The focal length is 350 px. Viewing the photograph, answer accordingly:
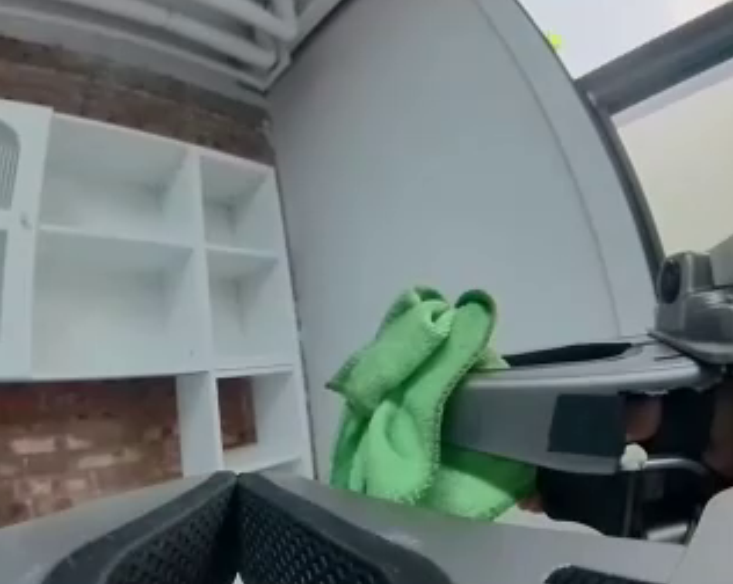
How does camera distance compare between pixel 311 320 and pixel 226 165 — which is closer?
pixel 226 165

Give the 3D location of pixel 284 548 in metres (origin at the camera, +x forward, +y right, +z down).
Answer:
(0.077, -0.016, 0.066)

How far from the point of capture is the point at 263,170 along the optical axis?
109.1cm

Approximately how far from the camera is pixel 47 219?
0.676m

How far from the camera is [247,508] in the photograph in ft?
0.293

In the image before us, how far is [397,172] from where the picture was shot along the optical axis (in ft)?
4.051

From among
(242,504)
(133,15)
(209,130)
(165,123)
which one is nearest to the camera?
(242,504)

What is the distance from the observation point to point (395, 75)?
48.57 inches

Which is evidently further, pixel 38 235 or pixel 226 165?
pixel 226 165

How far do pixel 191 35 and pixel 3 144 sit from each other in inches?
35.52

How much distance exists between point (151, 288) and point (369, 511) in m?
1.042

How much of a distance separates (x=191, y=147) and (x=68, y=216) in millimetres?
421

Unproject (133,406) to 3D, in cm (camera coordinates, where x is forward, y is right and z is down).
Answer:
(83.5, -65.8, 35.0)

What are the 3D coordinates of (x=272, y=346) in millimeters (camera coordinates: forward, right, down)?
(1050, -281, 170)

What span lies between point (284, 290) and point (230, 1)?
107.5cm

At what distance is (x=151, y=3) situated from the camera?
92.8 centimetres

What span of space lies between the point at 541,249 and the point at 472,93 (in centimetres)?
51.5

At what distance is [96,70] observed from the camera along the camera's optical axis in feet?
3.114

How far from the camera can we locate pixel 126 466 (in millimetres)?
776

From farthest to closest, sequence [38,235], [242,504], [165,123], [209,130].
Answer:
1. [209,130]
2. [165,123]
3. [38,235]
4. [242,504]

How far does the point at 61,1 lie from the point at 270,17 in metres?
0.771

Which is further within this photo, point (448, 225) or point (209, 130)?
point (209, 130)

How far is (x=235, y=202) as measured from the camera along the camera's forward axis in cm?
120.8
